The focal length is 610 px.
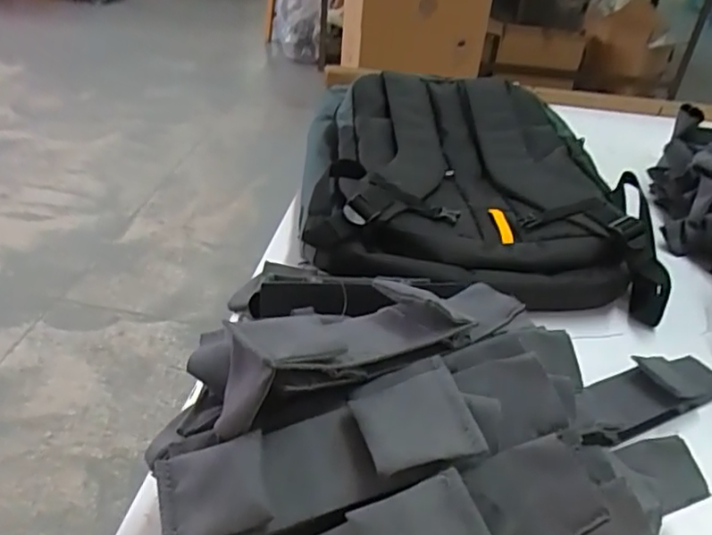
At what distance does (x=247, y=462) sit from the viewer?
10.83 inches

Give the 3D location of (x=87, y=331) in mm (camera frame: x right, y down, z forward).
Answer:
(-813, 193, 1784)

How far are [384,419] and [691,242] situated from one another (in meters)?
0.59

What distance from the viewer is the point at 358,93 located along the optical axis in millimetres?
921

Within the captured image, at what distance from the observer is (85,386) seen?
1576 millimetres

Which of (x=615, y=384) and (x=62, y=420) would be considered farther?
(x=62, y=420)

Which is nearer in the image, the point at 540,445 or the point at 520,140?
the point at 540,445

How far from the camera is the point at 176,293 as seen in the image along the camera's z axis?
2.00 meters

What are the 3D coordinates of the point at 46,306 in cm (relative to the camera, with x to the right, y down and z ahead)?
(-102.2, 12.9, 194.0)

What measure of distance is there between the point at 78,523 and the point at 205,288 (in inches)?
35.74

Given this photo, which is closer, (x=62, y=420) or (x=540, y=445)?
(x=540, y=445)

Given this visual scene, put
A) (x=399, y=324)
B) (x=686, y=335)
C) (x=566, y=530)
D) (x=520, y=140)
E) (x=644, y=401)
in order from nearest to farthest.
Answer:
(x=566, y=530) < (x=399, y=324) < (x=644, y=401) < (x=686, y=335) < (x=520, y=140)

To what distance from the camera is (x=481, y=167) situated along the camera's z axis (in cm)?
77.1

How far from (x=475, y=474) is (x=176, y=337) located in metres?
1.60

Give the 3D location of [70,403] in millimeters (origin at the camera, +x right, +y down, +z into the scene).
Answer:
(-741, 353, 1526)

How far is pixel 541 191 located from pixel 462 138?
0.580 feet

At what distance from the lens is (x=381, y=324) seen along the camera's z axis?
0.36m

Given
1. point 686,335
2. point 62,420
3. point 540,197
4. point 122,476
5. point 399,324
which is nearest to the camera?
point 399,324

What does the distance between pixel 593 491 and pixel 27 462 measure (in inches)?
56.37

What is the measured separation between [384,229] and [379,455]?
0.35m

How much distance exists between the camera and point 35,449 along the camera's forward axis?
138.0 centimetres

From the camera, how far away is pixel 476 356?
329 mm

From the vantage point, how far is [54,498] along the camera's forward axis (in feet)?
4.21
